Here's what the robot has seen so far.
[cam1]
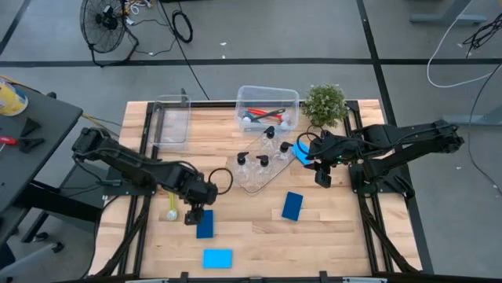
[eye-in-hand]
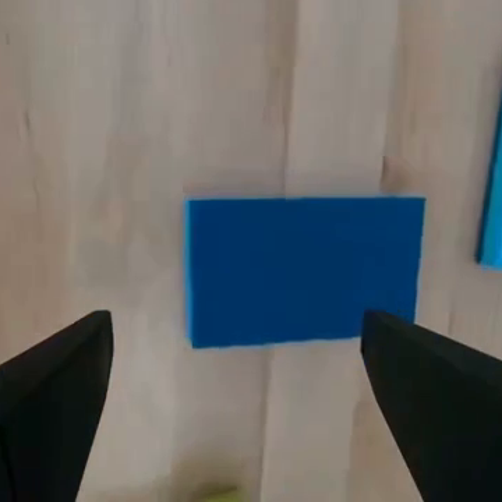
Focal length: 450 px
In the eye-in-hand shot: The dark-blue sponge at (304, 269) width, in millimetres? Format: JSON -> {"estimate_mm": 64}
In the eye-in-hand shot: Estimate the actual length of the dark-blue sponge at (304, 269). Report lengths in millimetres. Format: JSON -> {"estimate_mm": 107}
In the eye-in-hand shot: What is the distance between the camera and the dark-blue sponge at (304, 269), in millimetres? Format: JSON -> {"estimate_mm": 198}
